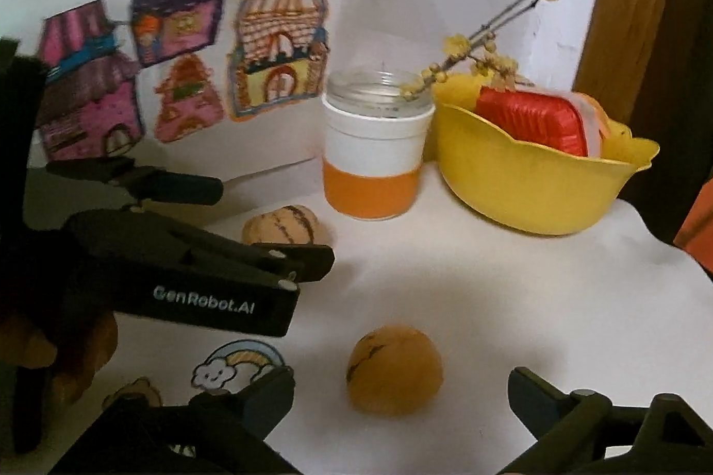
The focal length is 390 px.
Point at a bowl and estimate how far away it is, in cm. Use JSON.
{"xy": [542, 183], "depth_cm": 25.5}
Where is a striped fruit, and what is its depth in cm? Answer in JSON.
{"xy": [286, 229], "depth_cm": 22.3}
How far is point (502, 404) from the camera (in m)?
0.20
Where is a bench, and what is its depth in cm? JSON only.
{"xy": [578, 311], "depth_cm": 26.4}
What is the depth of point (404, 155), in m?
0.27
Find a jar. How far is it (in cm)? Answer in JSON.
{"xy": [374, 147], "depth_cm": 25.8}
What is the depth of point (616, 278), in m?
0.30
